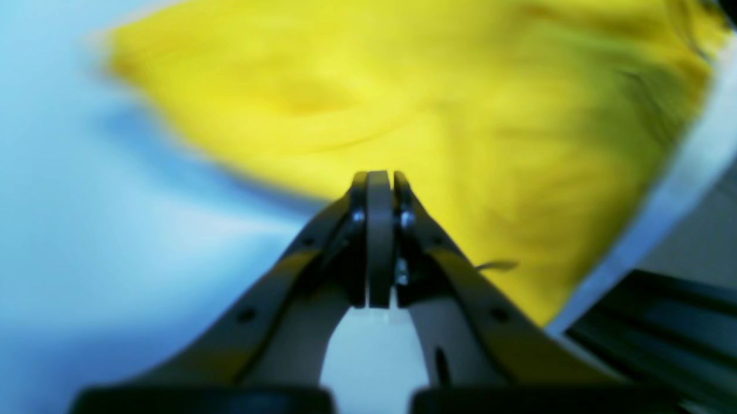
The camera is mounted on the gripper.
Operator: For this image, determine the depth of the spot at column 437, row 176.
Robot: 18.5cm
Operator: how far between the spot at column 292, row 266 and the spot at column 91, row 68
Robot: 18.4cm
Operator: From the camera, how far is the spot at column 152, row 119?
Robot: 17.3cm
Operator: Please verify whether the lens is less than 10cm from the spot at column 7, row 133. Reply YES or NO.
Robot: NO
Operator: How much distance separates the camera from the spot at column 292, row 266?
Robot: 7.7cm
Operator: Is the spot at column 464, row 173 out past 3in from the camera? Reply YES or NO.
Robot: YES
